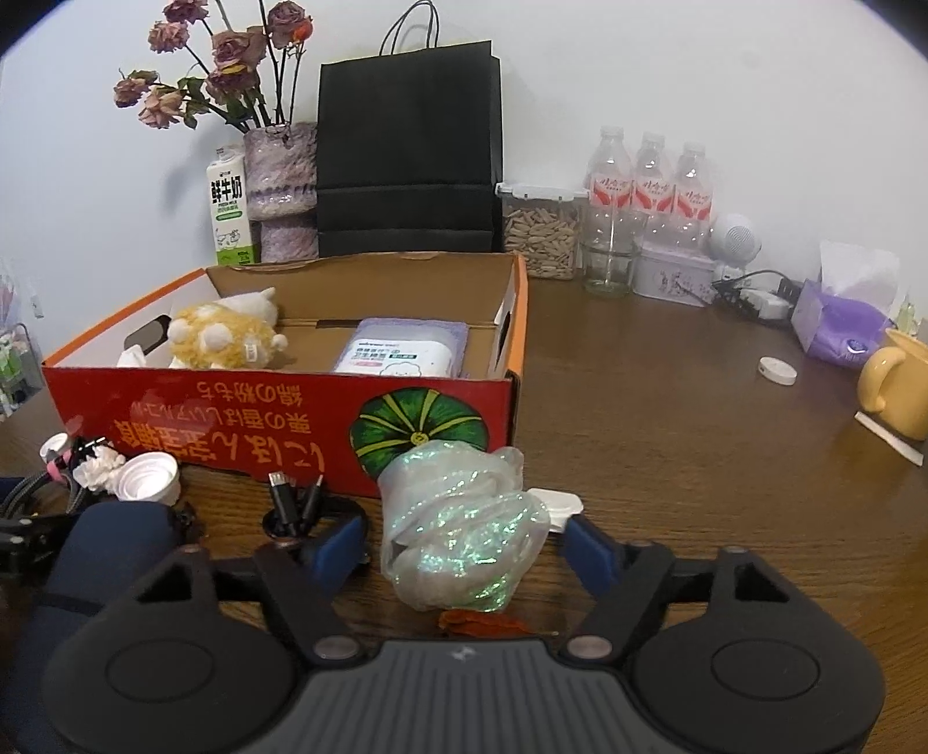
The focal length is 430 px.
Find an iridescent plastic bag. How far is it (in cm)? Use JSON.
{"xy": [462, 527], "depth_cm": 12.3}
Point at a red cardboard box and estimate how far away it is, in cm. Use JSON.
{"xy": [301, 420], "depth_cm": 18.2}
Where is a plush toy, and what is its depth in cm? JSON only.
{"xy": [207, 336], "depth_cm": 27.1}
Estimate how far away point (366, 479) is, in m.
0.199
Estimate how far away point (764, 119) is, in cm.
41.4
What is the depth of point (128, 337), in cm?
27.8
